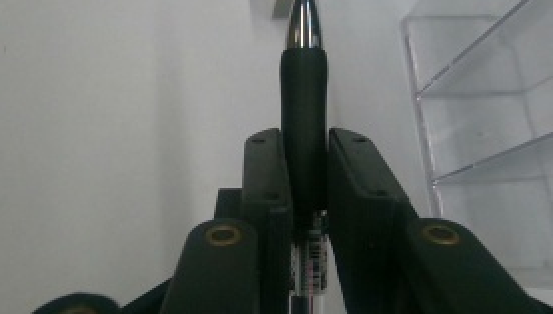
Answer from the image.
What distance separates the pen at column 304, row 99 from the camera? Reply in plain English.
Looks like 9.2 cm.

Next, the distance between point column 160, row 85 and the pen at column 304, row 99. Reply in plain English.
My estimate is 11.4 cm.

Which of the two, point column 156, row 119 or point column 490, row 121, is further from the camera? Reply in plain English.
Farther: point column 156, row 119

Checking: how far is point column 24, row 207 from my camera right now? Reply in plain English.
Maybe 16.7 cm.

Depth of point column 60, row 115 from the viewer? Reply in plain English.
Close to 17.8 cm.

